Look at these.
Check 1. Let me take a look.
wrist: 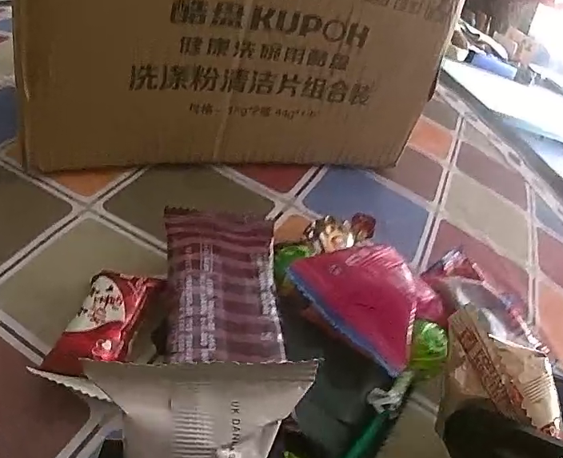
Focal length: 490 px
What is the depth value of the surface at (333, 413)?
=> 16.1 cm.
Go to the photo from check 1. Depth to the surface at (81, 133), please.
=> 22.2 cm.
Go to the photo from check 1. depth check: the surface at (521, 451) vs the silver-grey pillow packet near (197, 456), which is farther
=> The surface at (521, 451).
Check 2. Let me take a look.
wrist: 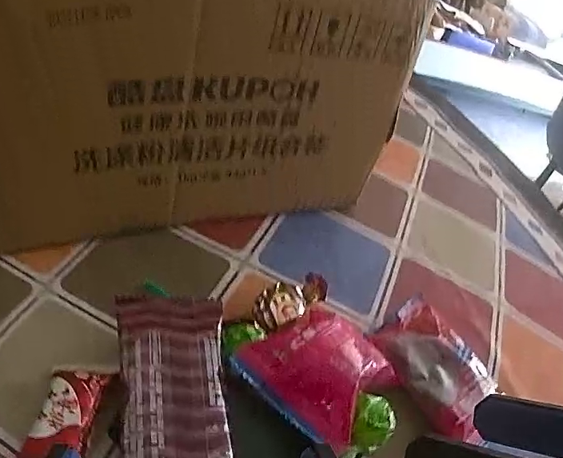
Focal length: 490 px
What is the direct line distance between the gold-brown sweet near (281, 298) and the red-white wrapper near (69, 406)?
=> 10.8 cm.
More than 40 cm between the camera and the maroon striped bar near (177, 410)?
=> No.
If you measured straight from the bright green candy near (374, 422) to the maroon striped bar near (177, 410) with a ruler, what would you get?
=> 7.8 cm.
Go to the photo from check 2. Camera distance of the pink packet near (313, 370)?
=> 18.6 cm.
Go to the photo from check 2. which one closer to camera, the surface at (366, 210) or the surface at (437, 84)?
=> The surface at (366, 210).
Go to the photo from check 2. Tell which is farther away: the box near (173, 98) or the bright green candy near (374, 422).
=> The box.
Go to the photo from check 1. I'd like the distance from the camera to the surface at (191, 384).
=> 9.4 cm.
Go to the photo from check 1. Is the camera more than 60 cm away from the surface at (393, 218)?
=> No.
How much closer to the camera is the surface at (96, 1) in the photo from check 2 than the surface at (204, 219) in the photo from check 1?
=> 3.4 cm.
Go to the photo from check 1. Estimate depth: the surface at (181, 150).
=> 25.3 cm.
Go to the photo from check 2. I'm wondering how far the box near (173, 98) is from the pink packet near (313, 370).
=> 13.0 cm.
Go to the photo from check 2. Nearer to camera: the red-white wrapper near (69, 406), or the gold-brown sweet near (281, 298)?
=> The red-white wrapper.
